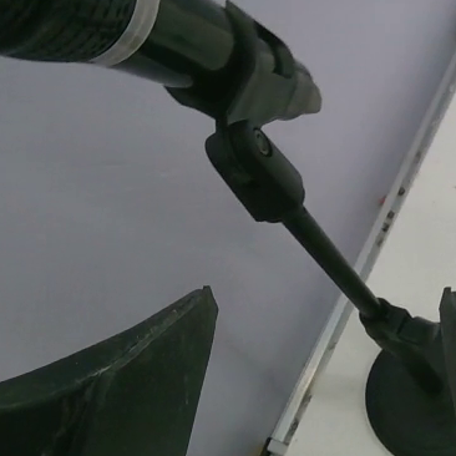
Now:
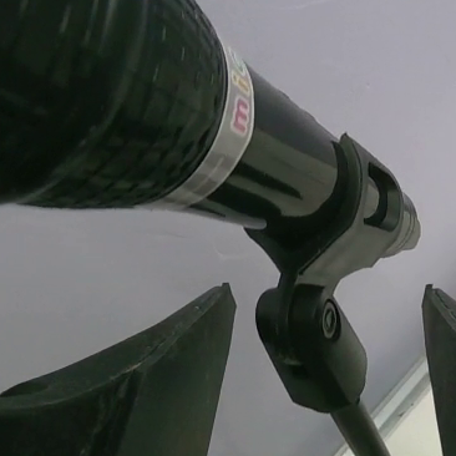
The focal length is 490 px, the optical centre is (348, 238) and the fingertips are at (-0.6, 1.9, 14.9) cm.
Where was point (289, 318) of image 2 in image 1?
[232, 146]
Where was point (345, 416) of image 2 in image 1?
[296, 224]
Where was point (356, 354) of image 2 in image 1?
[295, 172]
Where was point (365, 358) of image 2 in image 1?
[303, 178]
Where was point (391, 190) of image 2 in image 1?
[280, 46]
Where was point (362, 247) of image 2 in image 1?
[270, 92]
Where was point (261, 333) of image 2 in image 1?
[214, 163]
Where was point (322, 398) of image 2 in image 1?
[272, 204]
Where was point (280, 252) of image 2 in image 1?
[208, 105]
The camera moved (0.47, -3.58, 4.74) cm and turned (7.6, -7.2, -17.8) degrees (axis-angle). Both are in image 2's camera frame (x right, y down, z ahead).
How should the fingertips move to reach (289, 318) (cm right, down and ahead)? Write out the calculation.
In image 1: (232, 146)
Lens distortion: small
Corrected for the turn = (232, 146) rotated by (-7.6, 7.2, 17.8) degrees = (319, 192)
Disparity in y = 192 - 318 = -126 px
Pixels from centre = 192 - 238 = -46 px
Depth = (focal length * move down - pixels from centre * move ahead) / disparity = (490 * (-3.58) - (-46) * 4.74) / (-126) = (-1754.2 - (-218.04)) / (-126) = -1536.16 / (-126) = 12.2 cm
Right of the camera = (x - centre x) * depth / focal length = (289 - 348) * 12.2 / 490 = -1.5 cm
Down from the camera = (y - centre y) * depth / focal length = (318 - 238) * 12.2 / 490 = 2.0 cm
Offset = (right, down, depth) - fingertips = (-1.5, 2.0, 12.2) - (-0.6, 1.9, 14.9) = (-0.9, 0.1, -2.7) cm
Would the fingertips close on that exact spot? no
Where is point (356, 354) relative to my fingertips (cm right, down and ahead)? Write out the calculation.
In image 1: (295, 172)
Lens distortion: small
Corrected for the turn = (295, 172) rotated by (-7.6, 7.2, 17.8) degrees = (369, 233)
Disparity in y = 233 - 354 = -121 px
Pixels from centre = 233 - 238 = -5 px
Depth = (focal length * move down - pixels from centre * move ahead) / disparity = (490 * (-3.58) - (-5) * 4.74) / (-121) = (-1754.2 - (-23.7)) / (-121) = -1730.5 / (-121) = 14.3 cm
Right of the camera = (x - centre x) * depth / focal length = (356 - 348) * 14.3 / 490 = 0.2 cm
Down from the camera = (y - centre y) * depth / focal length = (354 - 238) * 14.3 / 490 = 3.4 cm
Offset = (right, down, depth) - fingertips = (0.2, 3.4, 14.3) - (-0.6, 1.9, 14.9) = (0.8, 1.5, -0.6) cm
Would the fingertips close on that exact spot? yes
